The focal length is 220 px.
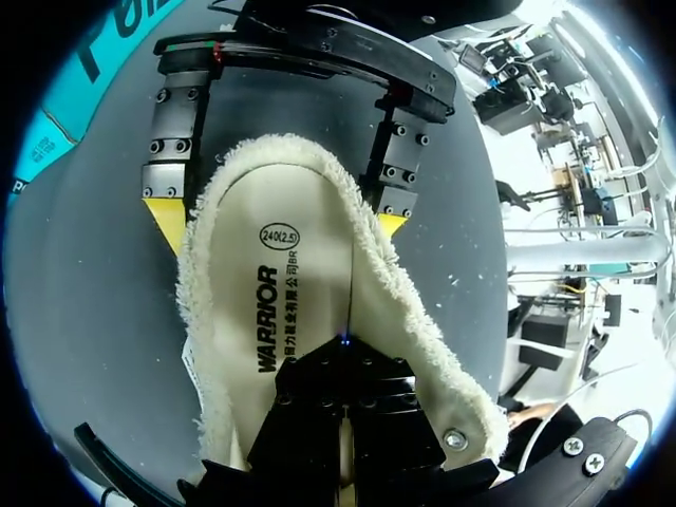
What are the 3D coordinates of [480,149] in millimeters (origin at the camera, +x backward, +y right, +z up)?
(-208, 163, 132)

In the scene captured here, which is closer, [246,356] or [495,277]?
[246,356]

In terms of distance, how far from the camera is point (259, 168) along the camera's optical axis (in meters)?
0.08

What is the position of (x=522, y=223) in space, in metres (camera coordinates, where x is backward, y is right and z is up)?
(-1.030, 1.082, 0.222)

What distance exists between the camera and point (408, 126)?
86 millimetres

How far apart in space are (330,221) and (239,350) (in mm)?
69

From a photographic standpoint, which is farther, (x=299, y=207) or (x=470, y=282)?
(x=470, y=282)

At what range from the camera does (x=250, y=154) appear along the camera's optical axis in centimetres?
7.2

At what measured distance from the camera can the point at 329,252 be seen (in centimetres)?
9.6

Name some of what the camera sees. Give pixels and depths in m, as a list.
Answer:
- insole (307,275): 0.095 m

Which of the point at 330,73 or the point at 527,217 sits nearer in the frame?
the point at 330,73

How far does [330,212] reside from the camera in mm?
93

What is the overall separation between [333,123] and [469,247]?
15.4cm

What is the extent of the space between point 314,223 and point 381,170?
38mm

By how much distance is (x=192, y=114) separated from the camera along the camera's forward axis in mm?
53

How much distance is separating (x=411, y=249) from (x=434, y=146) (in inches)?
4.07

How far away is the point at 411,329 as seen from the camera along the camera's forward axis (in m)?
0.08

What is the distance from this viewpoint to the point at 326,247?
9.6 centimetres
